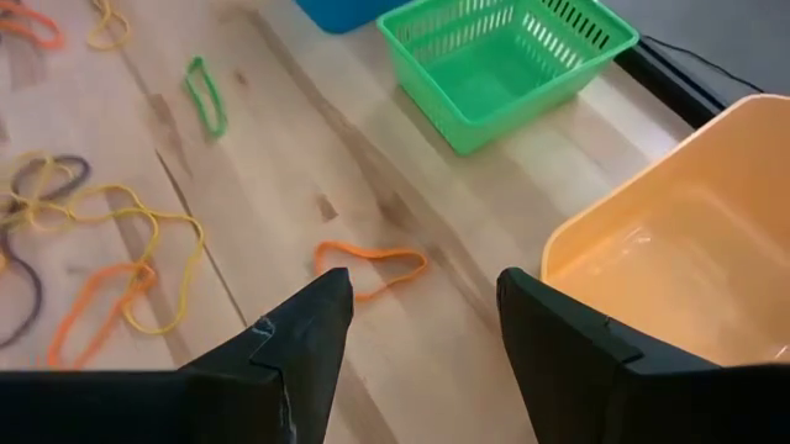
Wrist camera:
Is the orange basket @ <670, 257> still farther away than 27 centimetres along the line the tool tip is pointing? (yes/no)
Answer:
no
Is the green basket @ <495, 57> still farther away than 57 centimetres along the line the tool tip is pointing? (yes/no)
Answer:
no
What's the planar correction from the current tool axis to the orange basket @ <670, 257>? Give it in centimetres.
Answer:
right 17.4 centimetres; down 6.2 centimetres
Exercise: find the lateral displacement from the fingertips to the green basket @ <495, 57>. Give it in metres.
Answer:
right 0.075 metres
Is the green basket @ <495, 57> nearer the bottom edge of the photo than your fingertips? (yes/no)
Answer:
no
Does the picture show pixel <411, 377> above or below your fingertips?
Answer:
below
